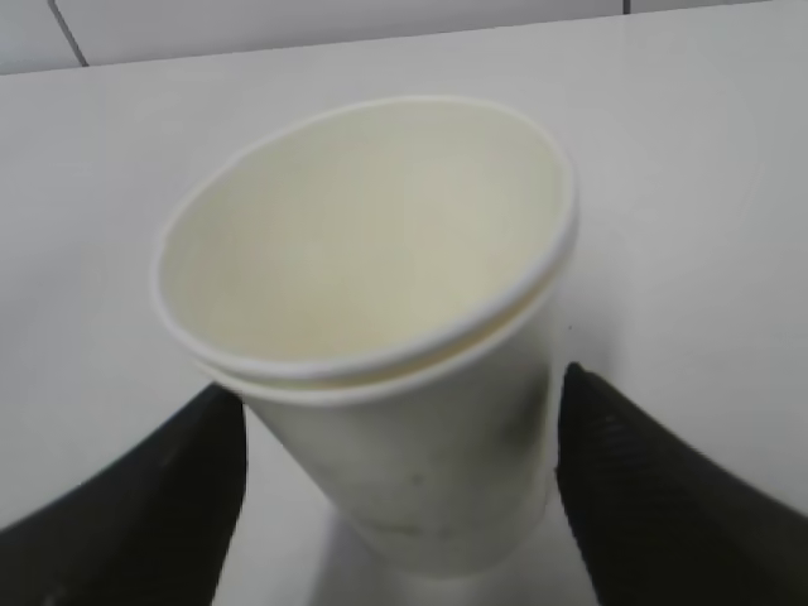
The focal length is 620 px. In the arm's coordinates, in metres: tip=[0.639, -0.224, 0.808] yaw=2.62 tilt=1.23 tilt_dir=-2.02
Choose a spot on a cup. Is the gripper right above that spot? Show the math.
Cup: at (360, 274)
Going straight down, the gripper lands at: (436, 521)
Gap right in the picture ~ -0.008 m
Gap up in the picture ~ 0.037 m
Picture right, in the arm's axes = (cos(yaw), sin(yaw)) = (cos(2.62), sin(2.62)) = (-0.867, 0.498)
Picture up, in the arm's axes = (-sin(yaw), cos(yaw)) = (-0.498, -0.867)
Move = gap right * picture right + gap up * picture up = -0.008 * (-0.867, 0.498) + 0.037 * (-0.498, -0.867) = (-0.011, -0.036) m
Target = tip + move = (0.639, -0.224) + (-0.011, -0.036) = (0.628, -0.260) m
Distance to move = sqrt((-0.011)**2 + (-0.036)**2) = 0.038 m
Lined up (within 0.02 m)? 0.038 >= 0.02, so no
